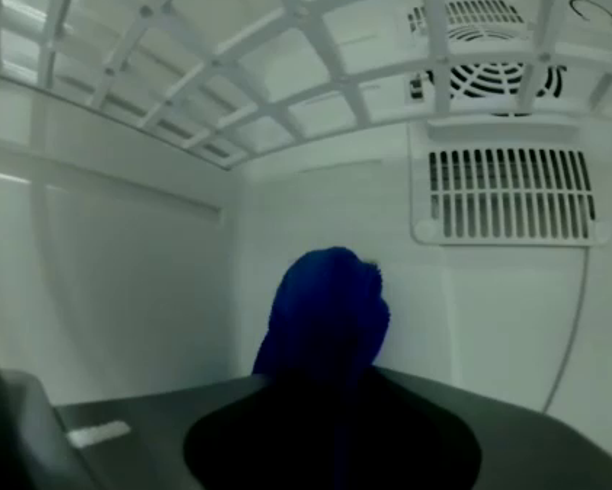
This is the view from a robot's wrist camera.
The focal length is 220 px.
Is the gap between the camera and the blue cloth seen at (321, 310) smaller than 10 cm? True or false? true
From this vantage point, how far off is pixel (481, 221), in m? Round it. 0.09 m
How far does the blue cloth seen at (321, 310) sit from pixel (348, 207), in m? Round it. 0.07 m
